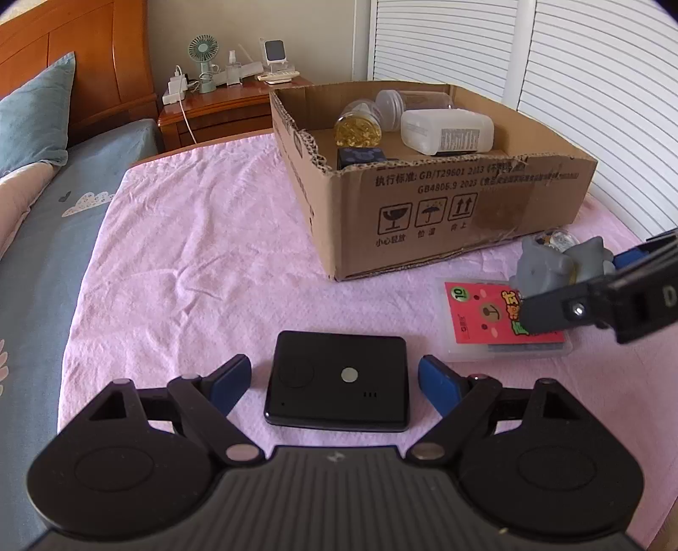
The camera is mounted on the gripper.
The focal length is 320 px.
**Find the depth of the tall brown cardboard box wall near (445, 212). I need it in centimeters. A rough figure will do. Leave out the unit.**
18

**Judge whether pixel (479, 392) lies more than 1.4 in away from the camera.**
yes

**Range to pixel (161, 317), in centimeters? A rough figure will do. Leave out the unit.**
18

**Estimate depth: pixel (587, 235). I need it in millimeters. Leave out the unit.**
240

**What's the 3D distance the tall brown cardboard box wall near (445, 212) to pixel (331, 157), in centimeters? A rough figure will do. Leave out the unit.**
16

